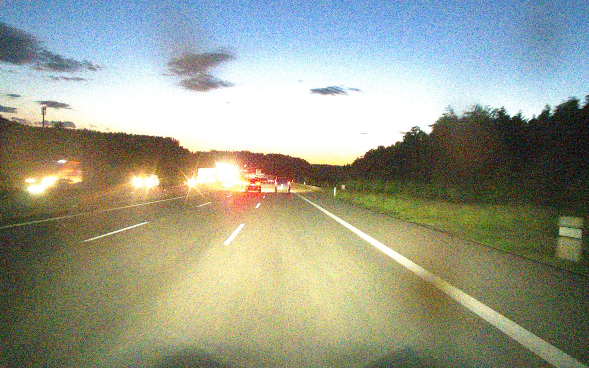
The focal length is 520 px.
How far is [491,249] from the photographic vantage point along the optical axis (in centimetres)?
1300

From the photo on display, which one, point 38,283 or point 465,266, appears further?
point 465,266

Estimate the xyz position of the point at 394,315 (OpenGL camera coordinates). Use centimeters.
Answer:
(119, -148, -612)

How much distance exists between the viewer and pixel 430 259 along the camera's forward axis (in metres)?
10.9

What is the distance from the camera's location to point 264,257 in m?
10.8

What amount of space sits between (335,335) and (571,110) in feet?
218

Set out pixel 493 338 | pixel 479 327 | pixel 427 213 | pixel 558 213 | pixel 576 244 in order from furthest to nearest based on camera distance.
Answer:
pixel 427 213, pixel 558 213, pixel 576 244, pixel 479 327, pixel 493 338

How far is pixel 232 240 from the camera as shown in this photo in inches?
546

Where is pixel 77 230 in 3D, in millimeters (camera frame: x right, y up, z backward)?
(-6551, -1349, -15645)

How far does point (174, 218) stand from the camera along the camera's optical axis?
21.2 metres

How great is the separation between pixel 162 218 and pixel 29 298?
14.3 m

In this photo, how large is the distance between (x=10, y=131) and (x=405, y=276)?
241ft

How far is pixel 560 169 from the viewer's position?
3370cm

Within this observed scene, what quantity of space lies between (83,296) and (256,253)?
491 centimetres

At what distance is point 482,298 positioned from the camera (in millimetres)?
7193

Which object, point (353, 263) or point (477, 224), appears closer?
point (353, 263)

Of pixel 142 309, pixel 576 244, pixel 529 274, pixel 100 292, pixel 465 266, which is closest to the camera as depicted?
pixel 142 309

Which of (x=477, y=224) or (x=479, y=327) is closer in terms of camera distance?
(x=479, y=327)

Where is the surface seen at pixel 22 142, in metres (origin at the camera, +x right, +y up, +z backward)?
(-37.06, 5.44, -70.59)

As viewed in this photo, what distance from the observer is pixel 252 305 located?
6.54m

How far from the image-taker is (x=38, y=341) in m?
5.01

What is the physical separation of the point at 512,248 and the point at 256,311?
9.42 metres

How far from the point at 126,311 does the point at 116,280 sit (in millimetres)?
1984
